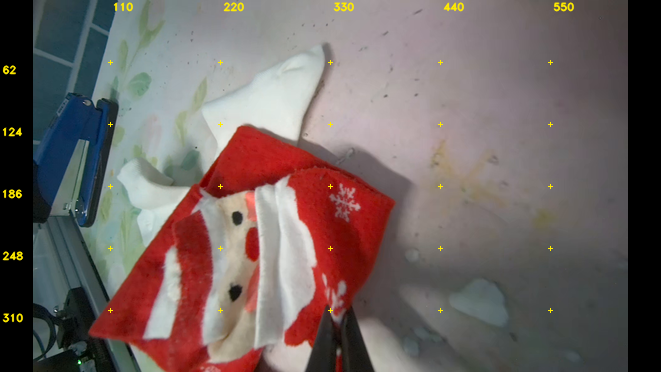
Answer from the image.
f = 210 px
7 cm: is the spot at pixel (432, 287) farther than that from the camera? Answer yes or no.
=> yes
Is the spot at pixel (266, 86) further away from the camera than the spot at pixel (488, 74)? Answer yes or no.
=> yes
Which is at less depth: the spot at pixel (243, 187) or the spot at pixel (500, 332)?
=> The spot at pixel (500, 332) sits closer.
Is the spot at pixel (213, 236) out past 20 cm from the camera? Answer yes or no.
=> no
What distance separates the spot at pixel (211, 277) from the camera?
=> Looks like 9.9 cm.
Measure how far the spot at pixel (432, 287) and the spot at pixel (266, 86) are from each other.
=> Around 14.1 cm.
